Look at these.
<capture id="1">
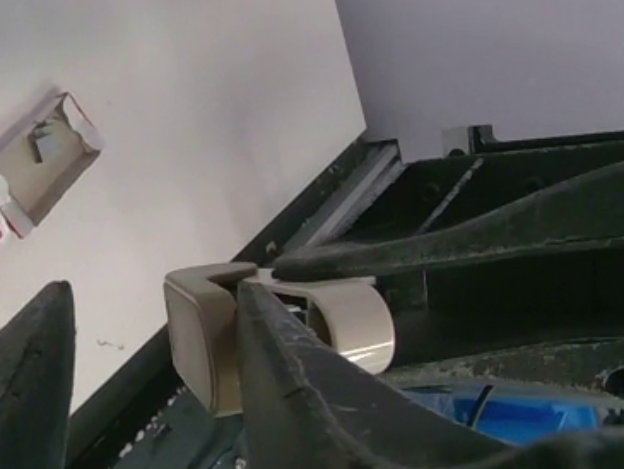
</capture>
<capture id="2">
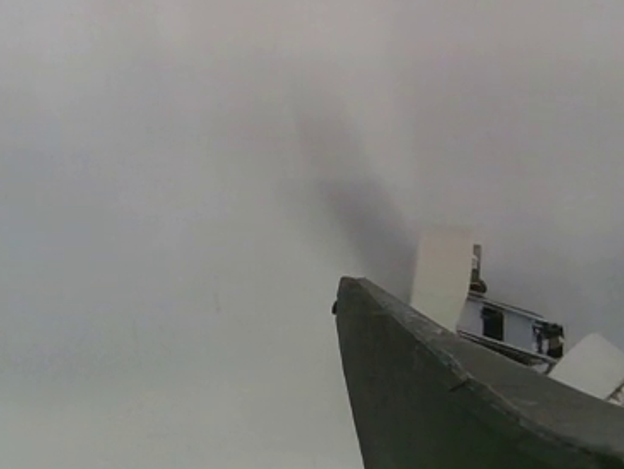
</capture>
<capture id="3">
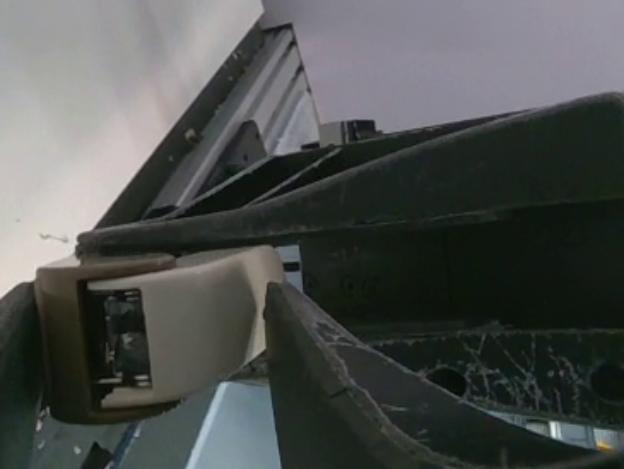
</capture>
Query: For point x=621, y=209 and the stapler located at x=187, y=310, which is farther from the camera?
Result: point x=621, y=209
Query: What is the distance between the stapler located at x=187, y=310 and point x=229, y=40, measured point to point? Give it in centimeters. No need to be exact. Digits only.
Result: 54
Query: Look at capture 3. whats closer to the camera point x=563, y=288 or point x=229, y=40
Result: point x=563, y=288
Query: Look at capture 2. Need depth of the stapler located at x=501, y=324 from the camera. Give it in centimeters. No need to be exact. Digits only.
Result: 29
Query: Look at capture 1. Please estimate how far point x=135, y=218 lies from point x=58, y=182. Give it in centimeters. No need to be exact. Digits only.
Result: 7
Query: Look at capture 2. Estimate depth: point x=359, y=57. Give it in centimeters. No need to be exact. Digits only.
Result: 33
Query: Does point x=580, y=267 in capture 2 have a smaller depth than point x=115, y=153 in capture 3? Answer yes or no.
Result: yes
